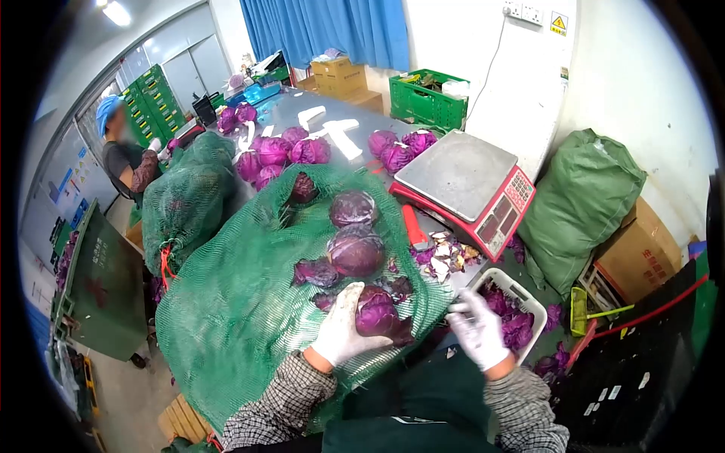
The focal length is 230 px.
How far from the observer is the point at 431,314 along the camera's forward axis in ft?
1.440

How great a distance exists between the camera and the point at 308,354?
12.46 inches

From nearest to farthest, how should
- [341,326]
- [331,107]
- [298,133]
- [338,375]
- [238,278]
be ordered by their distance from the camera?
[341,326]
[338,375]
[238,278]
[298,133]
[331,107]

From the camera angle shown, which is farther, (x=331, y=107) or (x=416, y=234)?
(x=331, y=107)

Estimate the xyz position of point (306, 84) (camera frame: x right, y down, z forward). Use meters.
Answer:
(-0.763, -1.715, 2.293)

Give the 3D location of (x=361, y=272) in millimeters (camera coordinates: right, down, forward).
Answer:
(-20, 88, 461)

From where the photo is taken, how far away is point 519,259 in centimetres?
129.9

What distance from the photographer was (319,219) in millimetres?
618

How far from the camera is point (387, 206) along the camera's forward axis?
0.541 metres

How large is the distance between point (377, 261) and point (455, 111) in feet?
3.630

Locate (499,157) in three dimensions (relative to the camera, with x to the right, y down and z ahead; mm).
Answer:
(347, -191, 536)

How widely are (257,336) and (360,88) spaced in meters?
2.283

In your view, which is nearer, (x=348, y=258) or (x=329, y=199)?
(x=348, y=258)

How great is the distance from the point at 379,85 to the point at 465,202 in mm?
2027

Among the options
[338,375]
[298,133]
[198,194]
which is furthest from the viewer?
[298,133]

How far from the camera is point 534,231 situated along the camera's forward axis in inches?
43.82

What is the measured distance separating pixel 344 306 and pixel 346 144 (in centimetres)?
64.3

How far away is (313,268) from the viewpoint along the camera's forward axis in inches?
21.15

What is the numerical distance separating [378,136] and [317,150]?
197mm

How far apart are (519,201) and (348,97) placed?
2004mm

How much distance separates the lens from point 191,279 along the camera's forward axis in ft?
1.337

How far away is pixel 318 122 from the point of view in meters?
1.001
